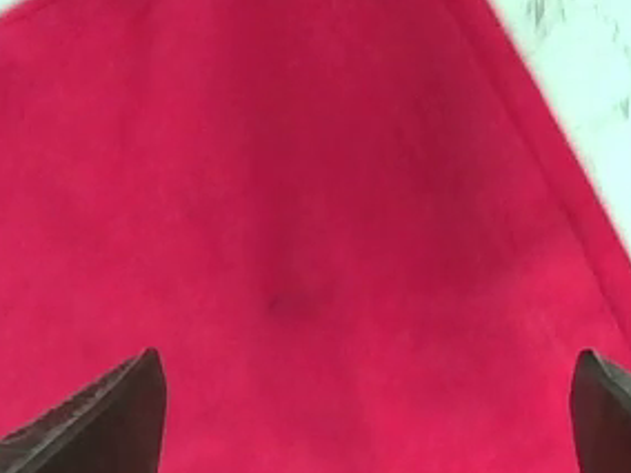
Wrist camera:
Query: Need depth of the spot at (x=423, y=460) from the camera. Use millimetres. Leave out the unit.
Result: 207
Query: How far is the spot at (x=47, y=18) from where the picture was taken (millimetres)? Leave out the unit.
Result: 195
Query: How far is the spot at (x=243, y=365) from me, looking through this camera (millimetres)? Leave out the unit.
Result: 205
Query: Kindly provide the distance between the spot at (x=47, y=18) and the spot at (x=489, y=47). Use millimetres. Leave out the unit.
Result: 97
Query: What distance separates the spot at (x=358, y=218) from the camera (millimetres)? Leave out the unit.
Result: 199
Query: how far away is the spot at (x=272, y=132) from the camera in this shot
Use millimetres. Leave out the unit.
Result: 197
